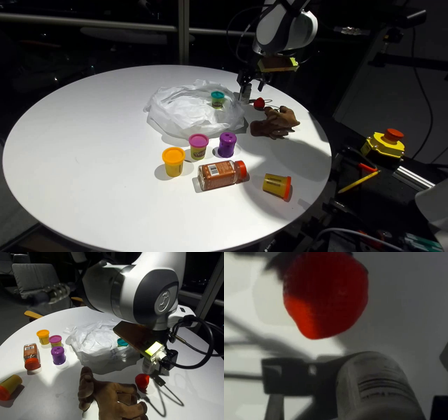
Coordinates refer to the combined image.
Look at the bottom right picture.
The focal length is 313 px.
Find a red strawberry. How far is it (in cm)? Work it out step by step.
Position in the image: (324, 291)
Opposite edges: (288, 314), (363, 265)
Size in pixels = sqrt((363 - 288)^2 + (314 - 265)^2) = 90 px
True size: about 4.3 cm
Distance = focal length * true size / size in pixels = 313 * 4.3 / 90 = 15.0 cm
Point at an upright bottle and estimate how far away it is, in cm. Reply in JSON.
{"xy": [380, 393], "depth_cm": 17.2}
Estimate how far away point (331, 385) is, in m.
0.23
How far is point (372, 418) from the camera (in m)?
0.16
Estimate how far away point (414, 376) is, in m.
0.22
